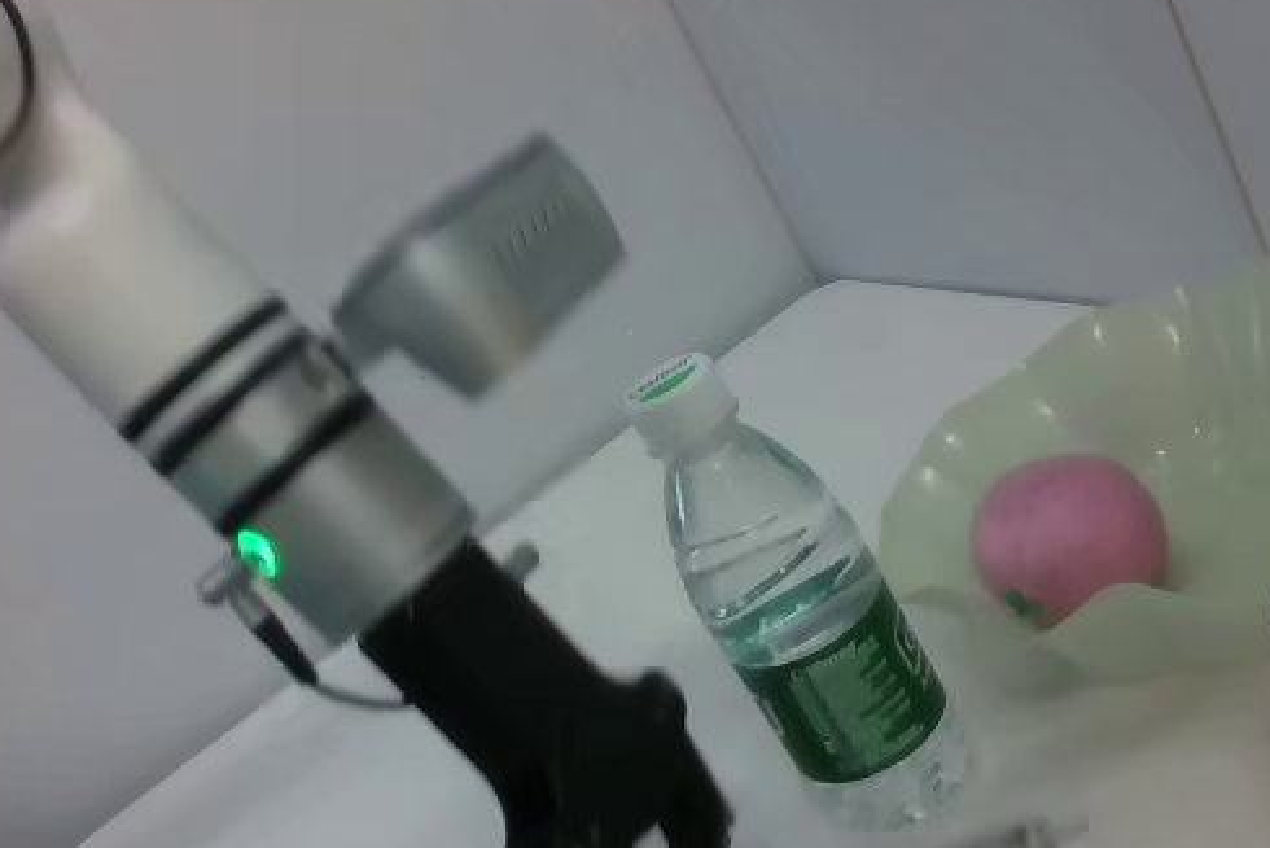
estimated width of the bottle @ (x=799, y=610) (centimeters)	6.0
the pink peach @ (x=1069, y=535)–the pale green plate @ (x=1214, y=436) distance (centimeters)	12.2
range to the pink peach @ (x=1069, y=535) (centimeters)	55.0
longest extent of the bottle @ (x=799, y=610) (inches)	7.1
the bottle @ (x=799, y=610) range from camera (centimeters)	50.8
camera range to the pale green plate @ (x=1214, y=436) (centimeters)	63.1
